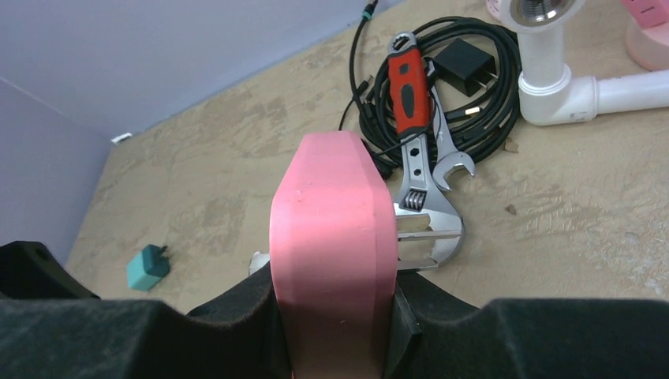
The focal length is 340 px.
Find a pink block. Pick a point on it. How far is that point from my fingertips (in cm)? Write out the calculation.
Where the fingertips would meet: at (336, 255), depth ≈ 14.8 cm
Pink block: at (333, 227), depth ≈ 7.9 cm
Ahead = object depth − fingertip depth = 7.9 − 14.8 = -6.9 cm
Right of the fingertips ≈ 0.0 cm
Down from the fingertips ≈ -1.9 cm
Straight-line distance = √(ahead² + right² + down²) = √((-6.9)² + 0.0² + (-1.9)²) = 7.2 cm
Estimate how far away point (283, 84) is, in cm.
49.2
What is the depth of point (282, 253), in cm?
7.8
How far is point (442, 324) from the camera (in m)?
0.053
